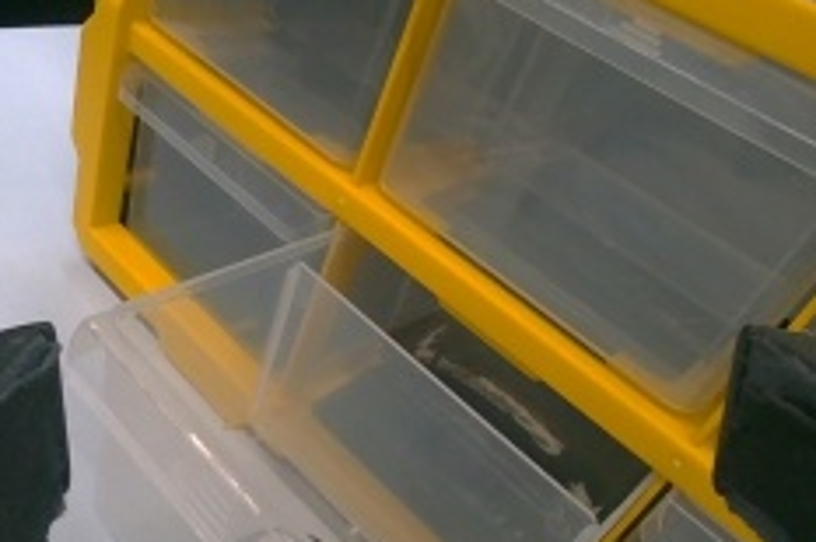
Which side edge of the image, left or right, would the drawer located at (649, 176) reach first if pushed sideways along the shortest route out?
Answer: Right.
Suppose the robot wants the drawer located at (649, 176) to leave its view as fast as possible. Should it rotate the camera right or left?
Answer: Left.
